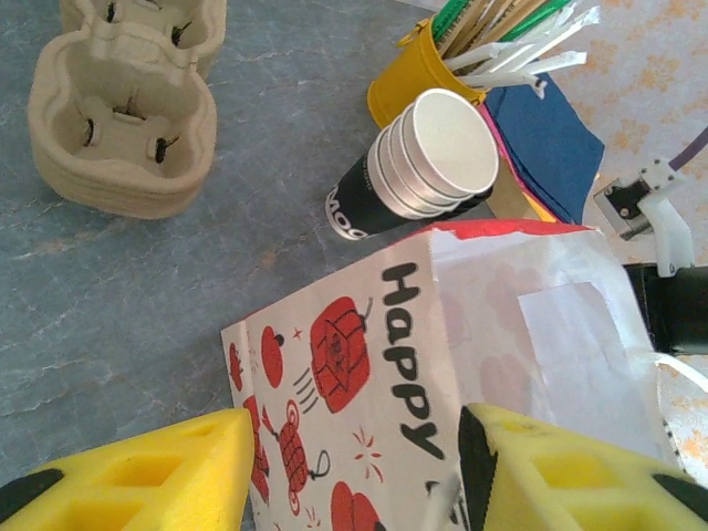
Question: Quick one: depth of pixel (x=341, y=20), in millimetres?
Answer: 537 mm

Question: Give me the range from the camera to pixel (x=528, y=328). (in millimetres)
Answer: 232 mm

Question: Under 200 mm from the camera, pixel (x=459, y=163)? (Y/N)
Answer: N

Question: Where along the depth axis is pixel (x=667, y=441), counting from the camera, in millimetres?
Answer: 199 mm

